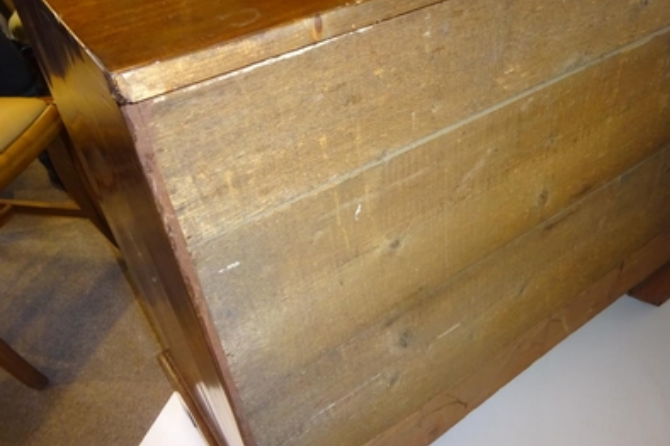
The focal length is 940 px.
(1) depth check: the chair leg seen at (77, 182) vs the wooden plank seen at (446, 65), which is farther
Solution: The chair leg
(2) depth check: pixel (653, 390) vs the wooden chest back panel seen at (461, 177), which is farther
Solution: Pixel (653, 390)
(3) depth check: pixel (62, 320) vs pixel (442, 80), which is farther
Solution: Pixel (62, 320)
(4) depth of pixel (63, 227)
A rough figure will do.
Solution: 2.5 m
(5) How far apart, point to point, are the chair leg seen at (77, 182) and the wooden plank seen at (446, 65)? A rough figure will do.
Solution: 1.5 m
